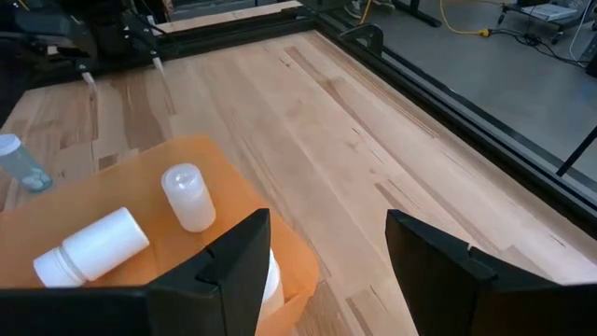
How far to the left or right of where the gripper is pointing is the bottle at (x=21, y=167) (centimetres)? 29 cm to the left.
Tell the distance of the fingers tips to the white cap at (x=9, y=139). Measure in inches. Approximately 14 in.
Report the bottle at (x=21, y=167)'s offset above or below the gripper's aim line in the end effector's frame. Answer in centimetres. 5 cm down.
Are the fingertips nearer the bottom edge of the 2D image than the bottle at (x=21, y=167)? Yes.
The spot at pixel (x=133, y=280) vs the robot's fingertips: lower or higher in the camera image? Lower.
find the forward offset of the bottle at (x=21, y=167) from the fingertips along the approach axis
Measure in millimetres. Approximately 186 mm.
